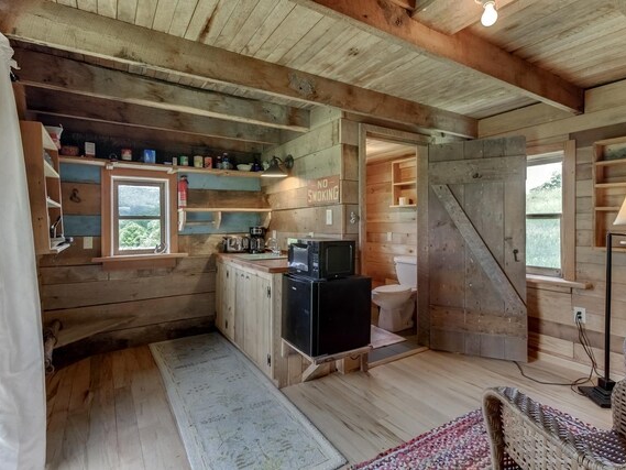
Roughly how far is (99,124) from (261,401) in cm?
285

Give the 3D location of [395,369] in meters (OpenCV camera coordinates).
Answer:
(0.69, 1.12, 2.78)

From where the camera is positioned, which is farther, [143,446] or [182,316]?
[182,316]

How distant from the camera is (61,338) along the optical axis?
2.69 metres

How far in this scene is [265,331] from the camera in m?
2.59

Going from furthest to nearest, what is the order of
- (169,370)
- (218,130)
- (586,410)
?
1. (218,130)
2. (169,370)
3. (586,410)

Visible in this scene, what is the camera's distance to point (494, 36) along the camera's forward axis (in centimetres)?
189

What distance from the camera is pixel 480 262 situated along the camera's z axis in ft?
9.79

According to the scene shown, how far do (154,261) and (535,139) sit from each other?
147 inches

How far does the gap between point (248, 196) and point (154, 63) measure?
83.1 inches

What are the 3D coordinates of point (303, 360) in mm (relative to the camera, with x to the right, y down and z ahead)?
(-76, 970, 2580)

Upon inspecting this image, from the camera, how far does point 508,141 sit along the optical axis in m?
2.87

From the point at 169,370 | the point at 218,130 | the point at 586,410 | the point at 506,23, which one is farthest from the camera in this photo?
the point at 218,130

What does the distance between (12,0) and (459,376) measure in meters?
3.54

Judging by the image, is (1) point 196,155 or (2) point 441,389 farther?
(1) point 196,155

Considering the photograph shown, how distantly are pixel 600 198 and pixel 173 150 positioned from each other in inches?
151

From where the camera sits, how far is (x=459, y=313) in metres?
3.08

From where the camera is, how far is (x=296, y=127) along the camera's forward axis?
2.97 metres

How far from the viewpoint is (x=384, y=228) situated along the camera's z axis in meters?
4.93

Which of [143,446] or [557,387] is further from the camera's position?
[557,387]

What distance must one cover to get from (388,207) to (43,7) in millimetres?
4062

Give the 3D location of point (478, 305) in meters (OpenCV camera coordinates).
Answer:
(1.49, 0.64, 3.00)

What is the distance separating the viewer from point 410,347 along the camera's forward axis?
3.26 metres
